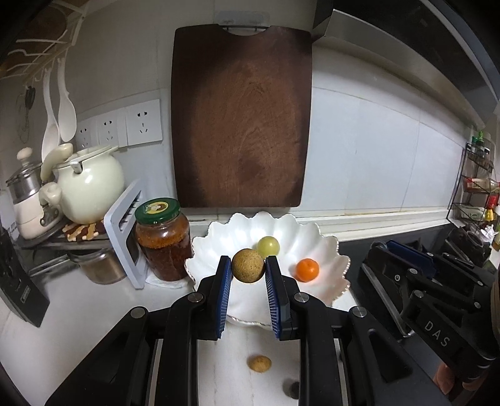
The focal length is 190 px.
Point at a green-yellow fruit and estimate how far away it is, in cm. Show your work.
Location: (247, 264)
Edge pixels: (247, 248), (247, 282)
Span in pixels = 282 - 248 = 34 px
True span ~ 2.2 cm
Distance = focal length * true span / span in pixels = 190 * 2.2 / 34 = 12.3 cm
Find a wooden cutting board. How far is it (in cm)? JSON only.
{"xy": [240, 100], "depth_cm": 30.8}
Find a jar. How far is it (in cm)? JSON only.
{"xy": [162, 229], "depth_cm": 28.7}
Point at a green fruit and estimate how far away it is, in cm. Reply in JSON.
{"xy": [268, 245], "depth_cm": 37.9}
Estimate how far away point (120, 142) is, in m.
0.334
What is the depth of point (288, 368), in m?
0.199
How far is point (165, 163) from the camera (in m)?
0.379
